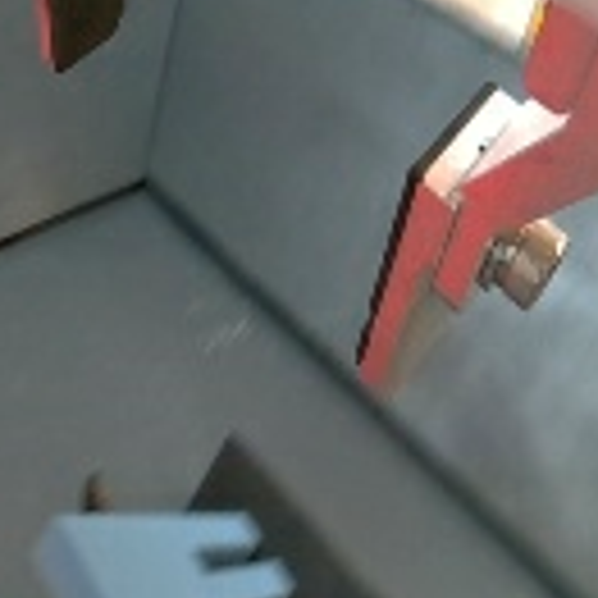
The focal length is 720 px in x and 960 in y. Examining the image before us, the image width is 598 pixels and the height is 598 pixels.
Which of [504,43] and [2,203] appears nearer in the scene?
[2,203]

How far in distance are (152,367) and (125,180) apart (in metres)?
0.150

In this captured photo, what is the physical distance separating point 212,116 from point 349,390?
0.645ft

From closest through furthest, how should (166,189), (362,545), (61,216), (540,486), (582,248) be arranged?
(362,545) < (540,486) < (582,248) < (61,216) < (166,189)

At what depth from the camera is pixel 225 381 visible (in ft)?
1.508

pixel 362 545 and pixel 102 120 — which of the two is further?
pixel 102 120

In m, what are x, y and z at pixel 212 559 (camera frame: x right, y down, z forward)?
(-0.040, 0.089, 0.322)

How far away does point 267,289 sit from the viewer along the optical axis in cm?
51.1

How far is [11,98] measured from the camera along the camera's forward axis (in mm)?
477

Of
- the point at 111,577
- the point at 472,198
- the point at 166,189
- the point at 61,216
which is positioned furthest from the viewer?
the point at 166,189

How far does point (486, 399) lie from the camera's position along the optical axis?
46.1cm

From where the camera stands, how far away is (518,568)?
1.429 ft

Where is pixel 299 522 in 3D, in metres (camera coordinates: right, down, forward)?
(-0.001, 0.083, 0.359)

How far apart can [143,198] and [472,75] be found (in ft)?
0.817

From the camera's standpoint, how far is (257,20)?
22.47 inches

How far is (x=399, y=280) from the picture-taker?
0.112m

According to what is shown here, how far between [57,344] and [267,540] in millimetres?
167

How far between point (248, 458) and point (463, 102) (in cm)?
25.5

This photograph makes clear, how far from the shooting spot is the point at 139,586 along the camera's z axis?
240 millimetres

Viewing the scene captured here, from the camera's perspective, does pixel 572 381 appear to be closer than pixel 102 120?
Yes

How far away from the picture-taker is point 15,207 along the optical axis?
1.557 feet

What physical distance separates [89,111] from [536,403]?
341mm

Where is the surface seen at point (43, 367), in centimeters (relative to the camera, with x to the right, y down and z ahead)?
(-15.5, 3.1, 41.6)
